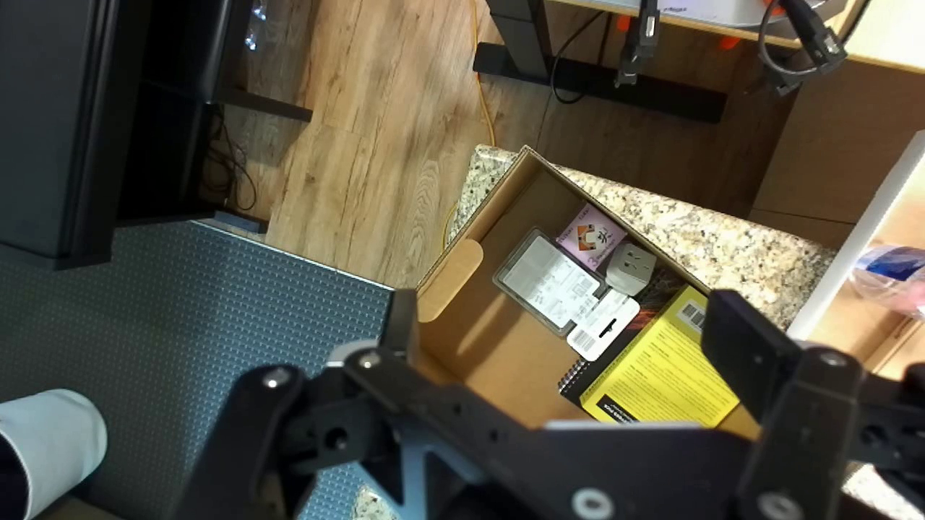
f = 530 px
| Euclidean distance the yellow package at x=661, y=367 to the flat labelled case at x=545, y=279 (cm) | 18 |
| the black spiral-bound book depth (cm) | 70 |
| estimated width of the pink packet (cm) | 6 |
